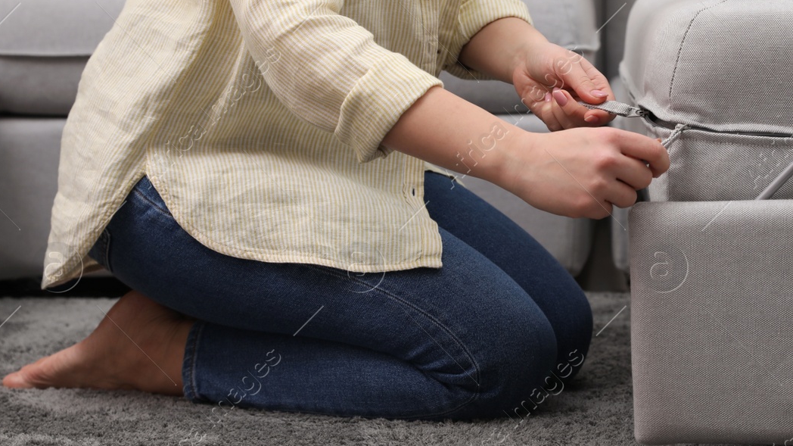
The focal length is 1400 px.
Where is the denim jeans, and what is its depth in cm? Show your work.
Position in the image: (364, 318)
Endpoints: (91, 257), (589, 336)
Apparent size = sqrt((589 - 91)^2 + (336 - 257)^2) = 504 px
Real size: about 47.9 cm
Depth = focal length * real size / apparent size = 1400 * 47.9 / 504 = 133.1 cm
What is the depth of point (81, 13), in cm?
171.2
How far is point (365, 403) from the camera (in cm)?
132.4
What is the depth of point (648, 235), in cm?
118.6
